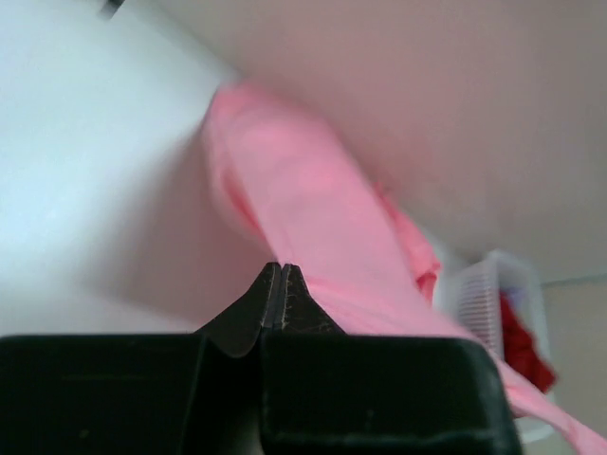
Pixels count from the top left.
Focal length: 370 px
* **sensor-to-point at (576, 408) distance (mm):** 812
* **the point at (289, 60) depth from viewpoint (mm):** 475
* **nearer to lens (the point at (484, 191) / the point at (469, 356)):** point at (469, 356)
* **distance from camera to the point at (277, 91) (mm):** 521
* **the point at (476, 72) depth value (mm):** 453
* **the point at (33, 240) camera range (mm):** 332
* **est. distance the point at (476, 72) to the point at (576, 408) (mm):** 792
